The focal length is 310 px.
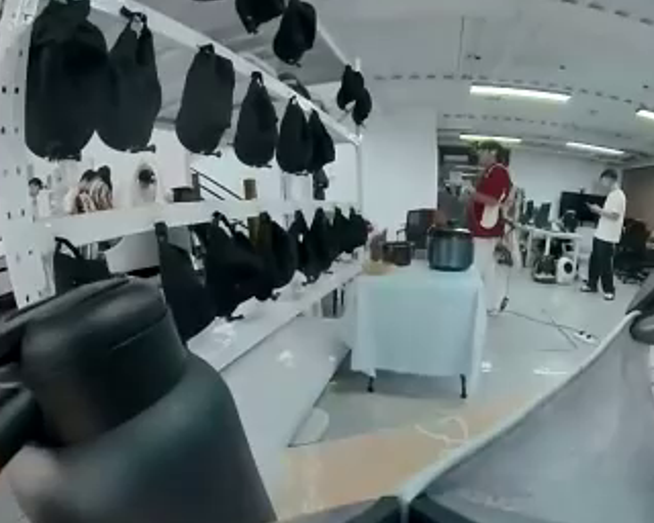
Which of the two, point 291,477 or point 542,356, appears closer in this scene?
point 291,477

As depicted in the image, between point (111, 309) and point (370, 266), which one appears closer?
point (111, 309)

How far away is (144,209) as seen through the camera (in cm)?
61.4

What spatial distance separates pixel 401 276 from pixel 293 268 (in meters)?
0.74

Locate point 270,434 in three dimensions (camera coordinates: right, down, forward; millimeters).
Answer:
(-258, 688, 1146)

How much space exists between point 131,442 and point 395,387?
1.68 meters

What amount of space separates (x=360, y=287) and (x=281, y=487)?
1.30 m

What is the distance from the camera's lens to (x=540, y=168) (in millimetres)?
5055

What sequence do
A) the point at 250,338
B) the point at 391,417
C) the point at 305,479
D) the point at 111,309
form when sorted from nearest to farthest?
the point at 111,309 < the point at 305,479 < the point at 250,338 < the point at 391,417

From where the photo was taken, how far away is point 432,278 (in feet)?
4.90

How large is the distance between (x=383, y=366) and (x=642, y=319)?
1.48m

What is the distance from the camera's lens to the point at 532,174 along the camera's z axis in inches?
201.66

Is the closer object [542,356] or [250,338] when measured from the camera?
[250,338]

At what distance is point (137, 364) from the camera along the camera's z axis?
0.13 m

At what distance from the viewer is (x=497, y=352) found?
2050 millimetres

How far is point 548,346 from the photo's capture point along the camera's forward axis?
2056 millimetres

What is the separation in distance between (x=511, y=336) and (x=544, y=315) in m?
0.80

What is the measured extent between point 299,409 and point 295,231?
0.78 metres

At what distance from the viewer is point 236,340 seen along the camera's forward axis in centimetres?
88.3

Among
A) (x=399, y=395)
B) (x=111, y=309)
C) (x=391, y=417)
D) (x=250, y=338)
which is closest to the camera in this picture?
(x=111, y=309)

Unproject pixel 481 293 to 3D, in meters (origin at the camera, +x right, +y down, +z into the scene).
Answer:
(0.720, 0.126, 1.332)

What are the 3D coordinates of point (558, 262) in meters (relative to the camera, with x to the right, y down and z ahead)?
(3.481, -0.158, 3.930)

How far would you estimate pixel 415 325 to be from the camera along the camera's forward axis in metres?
1.45
